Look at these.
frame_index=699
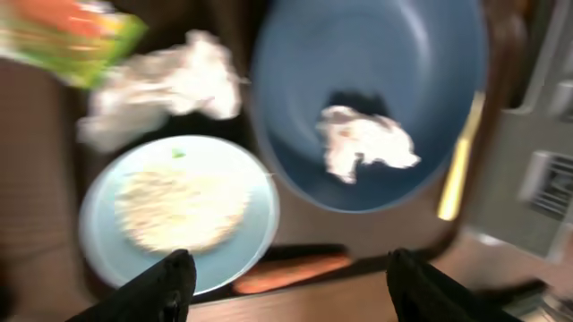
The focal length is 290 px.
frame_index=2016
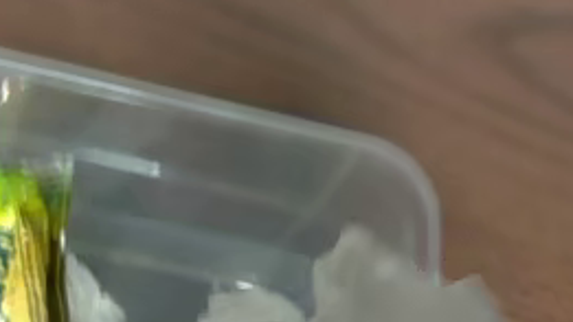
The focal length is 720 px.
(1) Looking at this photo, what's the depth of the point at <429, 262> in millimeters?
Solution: 169
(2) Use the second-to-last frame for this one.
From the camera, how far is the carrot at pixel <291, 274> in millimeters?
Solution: 272
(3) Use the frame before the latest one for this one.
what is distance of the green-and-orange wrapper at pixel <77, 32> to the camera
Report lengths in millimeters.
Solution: 166
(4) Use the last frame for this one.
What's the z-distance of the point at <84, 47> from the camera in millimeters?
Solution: 301
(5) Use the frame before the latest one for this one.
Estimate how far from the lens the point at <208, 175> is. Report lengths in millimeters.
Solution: 228
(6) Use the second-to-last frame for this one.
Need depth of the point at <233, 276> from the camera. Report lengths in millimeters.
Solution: 218
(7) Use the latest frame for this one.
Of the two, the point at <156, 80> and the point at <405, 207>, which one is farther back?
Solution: point at <156, 80>
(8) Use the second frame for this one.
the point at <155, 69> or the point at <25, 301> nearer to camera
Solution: point at <25, 301>
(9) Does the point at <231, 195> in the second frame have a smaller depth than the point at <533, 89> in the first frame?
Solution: Yep
